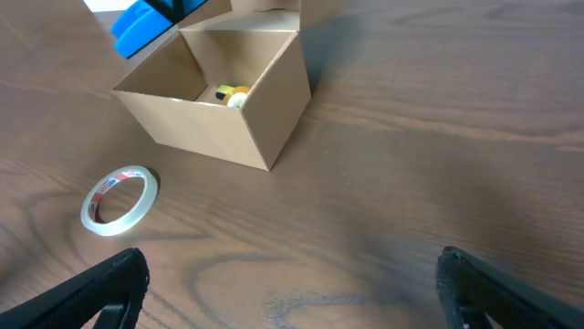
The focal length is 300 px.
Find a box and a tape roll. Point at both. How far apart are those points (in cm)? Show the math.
Box: at (235, 49), depth ~ 40.1 cm
Tape roll: at (114, 228), depth ~ 34.3 cm
Offset across the image ~ 26.4 cm
Depth offset = 40.1 - 34.3 = 5.8 cm
Distance = sqrt(offset across the image**2 + depth offset**2) = sqrt(26.4**2 + 5.8**2) = 27.0 cm
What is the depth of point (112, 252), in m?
0.327
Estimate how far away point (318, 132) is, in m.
0.371
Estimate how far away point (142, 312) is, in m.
0.278
